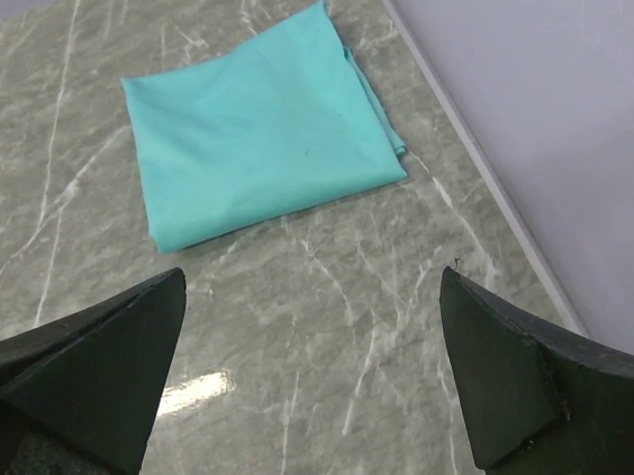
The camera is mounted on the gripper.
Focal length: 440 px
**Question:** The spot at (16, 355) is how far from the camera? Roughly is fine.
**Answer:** about 8 centimetres

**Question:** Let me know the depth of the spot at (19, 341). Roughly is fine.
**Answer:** about 9 centimetres

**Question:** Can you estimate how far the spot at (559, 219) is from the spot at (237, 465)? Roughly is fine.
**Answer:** about 31 centimetres

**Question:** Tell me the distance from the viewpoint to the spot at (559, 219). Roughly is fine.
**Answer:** about 34 centimetres

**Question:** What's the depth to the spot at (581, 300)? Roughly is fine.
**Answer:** about 34 centimetres

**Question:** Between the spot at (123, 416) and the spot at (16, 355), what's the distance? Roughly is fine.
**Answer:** about 4 centimetres

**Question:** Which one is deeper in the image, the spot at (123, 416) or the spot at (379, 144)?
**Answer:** the spot at (379, 144)

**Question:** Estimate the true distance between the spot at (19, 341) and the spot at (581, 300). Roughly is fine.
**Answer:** about 37 centimetres

